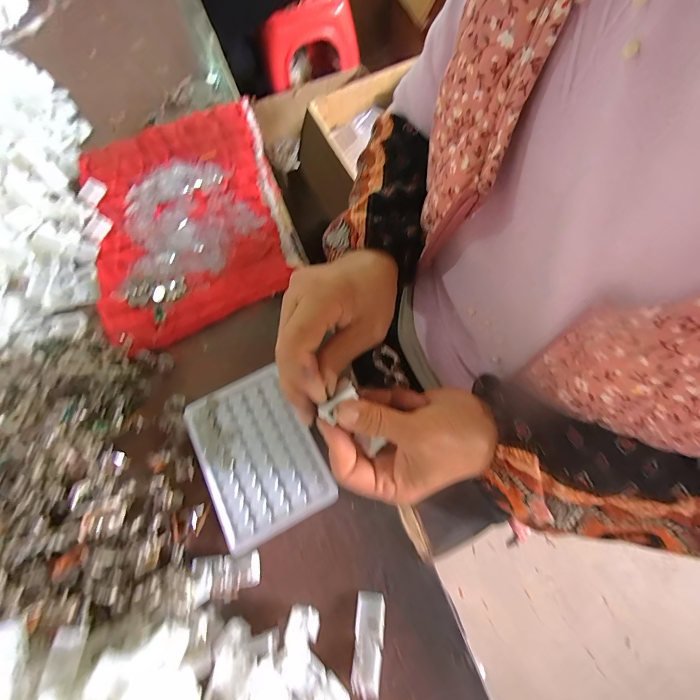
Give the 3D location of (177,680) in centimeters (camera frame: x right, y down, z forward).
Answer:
(-11.6, 22.2, 23.7)

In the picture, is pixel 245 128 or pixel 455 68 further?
pixel 245 128

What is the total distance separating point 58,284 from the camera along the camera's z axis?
38.6cm

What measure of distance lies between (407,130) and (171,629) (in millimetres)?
435

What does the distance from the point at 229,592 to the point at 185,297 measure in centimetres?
27.6

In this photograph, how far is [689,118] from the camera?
131 mm

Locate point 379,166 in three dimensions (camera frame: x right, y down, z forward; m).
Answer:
(0.026, -0.163, 0.314)

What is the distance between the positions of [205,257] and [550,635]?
1.089 meters

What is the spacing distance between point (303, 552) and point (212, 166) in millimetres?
440

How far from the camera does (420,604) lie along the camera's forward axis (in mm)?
277

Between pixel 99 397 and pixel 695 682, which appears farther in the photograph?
pixel 695 682

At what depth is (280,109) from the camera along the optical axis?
1.110m

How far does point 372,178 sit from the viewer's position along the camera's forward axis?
307 mm

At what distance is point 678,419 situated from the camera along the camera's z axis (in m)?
0.180

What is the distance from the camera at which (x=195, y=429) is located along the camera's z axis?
0.317 meters

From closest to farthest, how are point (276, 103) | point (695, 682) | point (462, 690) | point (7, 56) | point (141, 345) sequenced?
point (462, 690) < point (141, 345) < point (7, 56) < point (695, 682) < point (276, 103)

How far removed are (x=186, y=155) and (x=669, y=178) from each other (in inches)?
19.22

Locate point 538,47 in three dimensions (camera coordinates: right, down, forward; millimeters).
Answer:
(89, -143, 167)

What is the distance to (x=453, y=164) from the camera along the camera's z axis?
219 millimetres

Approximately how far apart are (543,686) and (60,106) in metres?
1.395

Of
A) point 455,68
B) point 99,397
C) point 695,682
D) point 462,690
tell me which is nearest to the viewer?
point 455,68

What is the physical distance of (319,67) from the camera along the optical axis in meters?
1.327

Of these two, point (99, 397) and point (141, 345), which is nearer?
point (99, 397)
